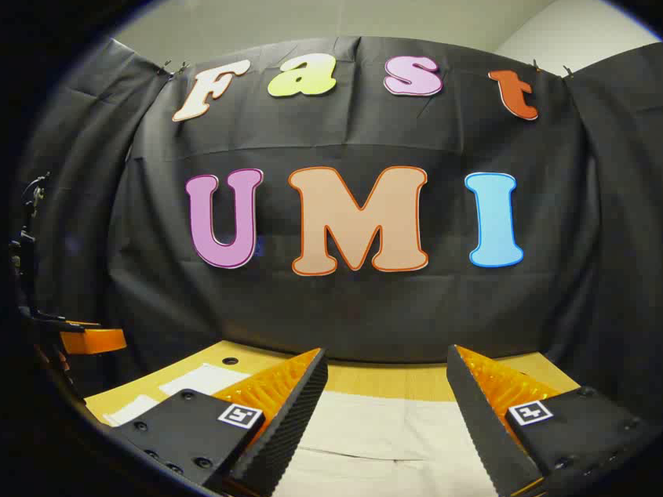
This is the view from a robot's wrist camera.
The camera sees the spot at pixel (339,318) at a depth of 26.6 inches.
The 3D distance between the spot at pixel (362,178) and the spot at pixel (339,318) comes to 17.1 inches.
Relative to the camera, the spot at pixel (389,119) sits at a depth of 24.7 inches.
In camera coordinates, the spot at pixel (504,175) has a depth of 22.4 inches.
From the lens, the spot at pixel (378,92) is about 25.0 inches away.
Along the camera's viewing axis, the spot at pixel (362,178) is 24.9 inches out.
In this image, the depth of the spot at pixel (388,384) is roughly 22.6 inches.
